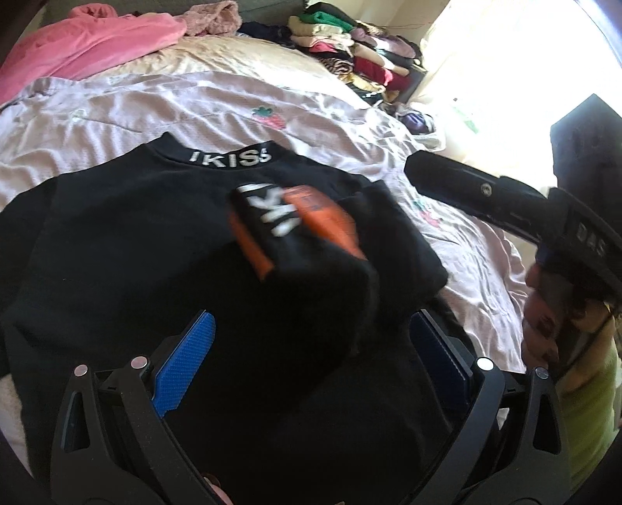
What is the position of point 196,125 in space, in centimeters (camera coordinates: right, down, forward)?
(-14.8, -15.8, 25.5)

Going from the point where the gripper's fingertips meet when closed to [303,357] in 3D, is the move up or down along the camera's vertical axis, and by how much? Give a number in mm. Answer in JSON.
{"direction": "down", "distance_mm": 39}

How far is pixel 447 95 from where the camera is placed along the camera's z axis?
131.1cm

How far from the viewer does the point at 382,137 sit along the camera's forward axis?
48.6cm

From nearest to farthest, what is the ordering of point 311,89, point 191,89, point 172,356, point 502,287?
point 172,356, point 191,89, point 502,287, point 311,89

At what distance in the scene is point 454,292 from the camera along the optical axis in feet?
0.824

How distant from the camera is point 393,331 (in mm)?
190

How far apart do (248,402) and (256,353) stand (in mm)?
33

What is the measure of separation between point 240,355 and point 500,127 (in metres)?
1.896

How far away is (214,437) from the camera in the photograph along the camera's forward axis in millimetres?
94

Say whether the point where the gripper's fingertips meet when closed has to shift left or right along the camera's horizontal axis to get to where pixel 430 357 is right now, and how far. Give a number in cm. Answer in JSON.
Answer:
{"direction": "right", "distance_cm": 5.1}

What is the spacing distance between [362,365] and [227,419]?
0.339 ft

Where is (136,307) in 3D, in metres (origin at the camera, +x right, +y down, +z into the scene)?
(-0.113, 0.039, 0.122)

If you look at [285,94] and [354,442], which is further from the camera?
[285,94]

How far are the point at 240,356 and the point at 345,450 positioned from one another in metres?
0.094

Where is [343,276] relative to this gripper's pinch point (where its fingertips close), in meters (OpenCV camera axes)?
(0.019, -0.018, 0.004)

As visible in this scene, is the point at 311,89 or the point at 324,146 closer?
the point at 324,146

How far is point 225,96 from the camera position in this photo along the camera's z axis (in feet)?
1.055

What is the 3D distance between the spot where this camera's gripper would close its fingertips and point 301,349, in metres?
0.041

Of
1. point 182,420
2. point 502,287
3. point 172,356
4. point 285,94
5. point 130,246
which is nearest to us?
point 172,356

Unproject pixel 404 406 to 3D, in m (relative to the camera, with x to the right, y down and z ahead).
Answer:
(0.072, 0.123, 0.144)

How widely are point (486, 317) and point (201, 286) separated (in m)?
0.345

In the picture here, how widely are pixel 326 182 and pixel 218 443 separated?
10.79 inches

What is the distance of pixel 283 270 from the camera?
12.5 centimetres

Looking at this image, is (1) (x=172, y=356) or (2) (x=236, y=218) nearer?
(1) (x=172, y=356)

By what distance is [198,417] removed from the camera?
0.099 meters

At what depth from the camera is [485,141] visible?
121.6 cm
